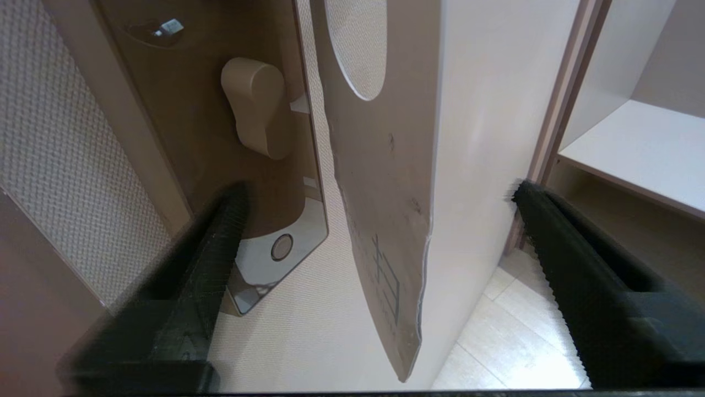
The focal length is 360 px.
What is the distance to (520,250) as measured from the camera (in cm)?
124.7

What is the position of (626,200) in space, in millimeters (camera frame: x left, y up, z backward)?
(-984, 5, -1289)

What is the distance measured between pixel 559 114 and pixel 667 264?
64.2cm

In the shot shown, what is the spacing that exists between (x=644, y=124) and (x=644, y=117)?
0.048 m

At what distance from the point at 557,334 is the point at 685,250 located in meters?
0.527

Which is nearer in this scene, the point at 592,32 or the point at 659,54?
the point at 592,32

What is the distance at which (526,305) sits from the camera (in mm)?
1116

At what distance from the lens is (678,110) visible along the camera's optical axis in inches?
44.60

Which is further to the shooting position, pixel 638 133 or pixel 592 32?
pixel 638 133

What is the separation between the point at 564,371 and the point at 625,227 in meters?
0.560

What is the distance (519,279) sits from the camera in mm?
1177

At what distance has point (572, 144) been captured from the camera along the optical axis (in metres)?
1.021

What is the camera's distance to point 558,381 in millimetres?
953

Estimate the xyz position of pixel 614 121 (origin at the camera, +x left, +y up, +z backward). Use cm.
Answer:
(-79.7, 24.6, -109.3)

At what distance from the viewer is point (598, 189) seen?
52.39 inches

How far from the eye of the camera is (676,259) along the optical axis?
112.1 cm

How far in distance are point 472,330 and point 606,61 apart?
2.624 feet

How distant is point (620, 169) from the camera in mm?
941

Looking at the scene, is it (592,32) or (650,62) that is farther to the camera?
(650,62)

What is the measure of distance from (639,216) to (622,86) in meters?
0.466

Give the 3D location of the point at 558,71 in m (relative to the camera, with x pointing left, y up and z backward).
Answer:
(-0.480, 0.304, -0.838)
